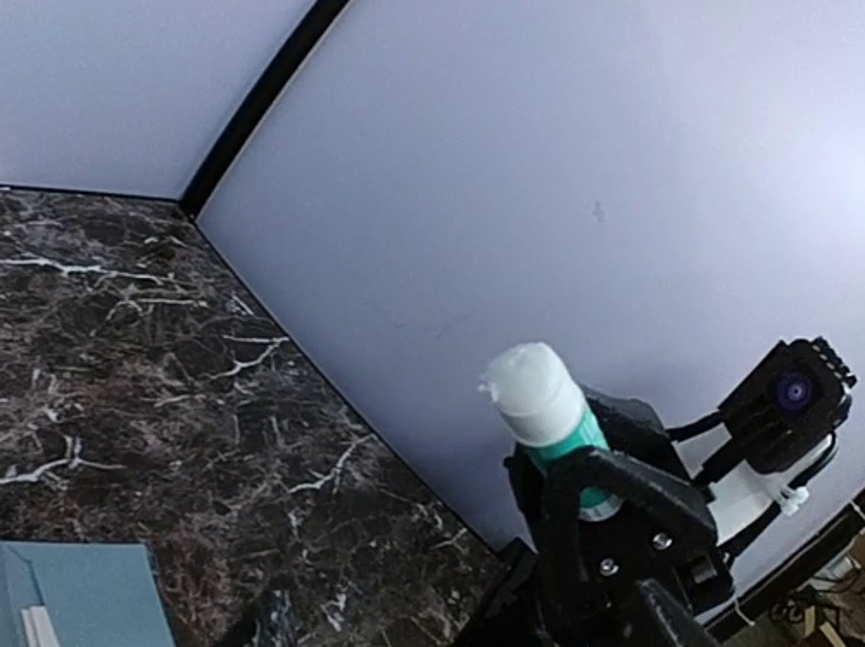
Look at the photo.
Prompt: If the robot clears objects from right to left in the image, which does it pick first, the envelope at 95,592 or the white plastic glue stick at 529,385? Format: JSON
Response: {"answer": "the white plastic glue stick"}

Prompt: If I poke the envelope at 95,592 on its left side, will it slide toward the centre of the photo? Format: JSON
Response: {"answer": "yes"}

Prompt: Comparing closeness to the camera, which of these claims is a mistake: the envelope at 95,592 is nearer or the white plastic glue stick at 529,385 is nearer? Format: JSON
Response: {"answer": "the envelope is nearer"}

